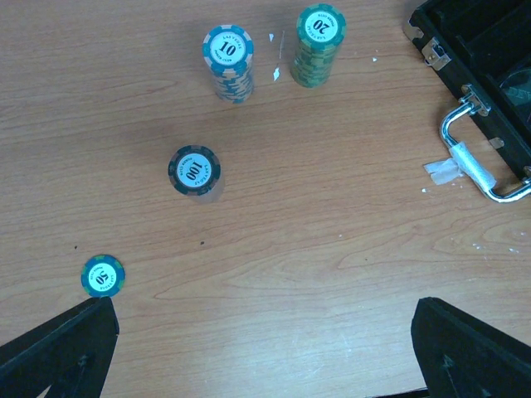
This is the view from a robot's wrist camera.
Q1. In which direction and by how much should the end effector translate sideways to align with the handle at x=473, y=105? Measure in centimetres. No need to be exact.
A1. 19 cm right

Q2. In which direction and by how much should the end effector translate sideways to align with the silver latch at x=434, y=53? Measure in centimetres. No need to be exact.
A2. 16 cm right

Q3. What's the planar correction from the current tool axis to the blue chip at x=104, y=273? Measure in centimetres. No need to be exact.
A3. 15 cm left; 12 cm down

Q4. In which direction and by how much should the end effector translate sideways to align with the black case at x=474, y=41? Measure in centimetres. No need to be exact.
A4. 19 cm right

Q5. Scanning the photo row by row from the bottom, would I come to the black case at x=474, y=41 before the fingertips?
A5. no

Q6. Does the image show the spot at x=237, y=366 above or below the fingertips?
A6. below

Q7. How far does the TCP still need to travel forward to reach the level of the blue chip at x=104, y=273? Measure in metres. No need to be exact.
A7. 0.17 m

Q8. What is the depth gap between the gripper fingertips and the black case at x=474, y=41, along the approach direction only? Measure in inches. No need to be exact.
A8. 10 in

